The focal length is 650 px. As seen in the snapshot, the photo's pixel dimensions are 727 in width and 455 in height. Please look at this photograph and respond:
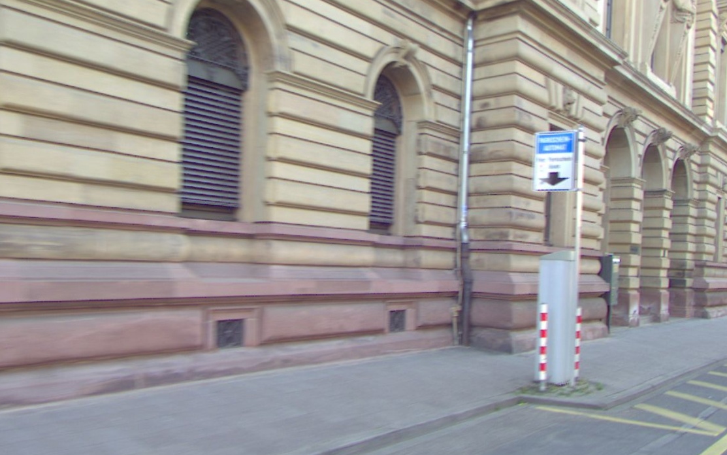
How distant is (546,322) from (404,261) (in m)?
2.99

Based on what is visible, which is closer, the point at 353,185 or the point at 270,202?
the point at 270,202

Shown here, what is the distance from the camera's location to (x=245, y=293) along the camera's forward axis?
736 centimetres

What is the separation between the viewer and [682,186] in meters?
21.8

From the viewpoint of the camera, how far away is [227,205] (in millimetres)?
8144

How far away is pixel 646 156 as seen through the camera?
58.0 ft

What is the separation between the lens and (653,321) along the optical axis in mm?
18185

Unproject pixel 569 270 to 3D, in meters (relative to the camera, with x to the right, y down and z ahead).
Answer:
(3.78, 0.79, 12.81)

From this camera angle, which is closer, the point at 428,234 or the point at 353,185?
the point at 353,185

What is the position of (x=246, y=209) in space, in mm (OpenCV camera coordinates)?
(-1503, -221, 8176)

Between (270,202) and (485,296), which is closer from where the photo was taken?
(270,202)

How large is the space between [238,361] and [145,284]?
1540 millimetres

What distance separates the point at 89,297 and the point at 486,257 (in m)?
7.28

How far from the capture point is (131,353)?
6215 millimetres

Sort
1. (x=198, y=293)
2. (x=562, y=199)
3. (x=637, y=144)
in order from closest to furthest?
(x=198, y=293)
(x=562, y=199)
(x=637, y=144)

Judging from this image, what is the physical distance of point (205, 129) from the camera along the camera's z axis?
25.4ft

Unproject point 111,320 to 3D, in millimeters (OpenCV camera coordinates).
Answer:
(-2421, 853, 5935)

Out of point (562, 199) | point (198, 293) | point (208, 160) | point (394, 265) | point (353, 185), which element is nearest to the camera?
point (198, 293)

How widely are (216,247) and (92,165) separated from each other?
201 centimetres

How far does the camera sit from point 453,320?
11.2 metres

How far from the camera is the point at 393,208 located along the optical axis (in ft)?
35.7

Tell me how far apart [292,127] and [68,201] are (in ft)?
10.7

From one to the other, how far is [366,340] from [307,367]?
4.79 feet
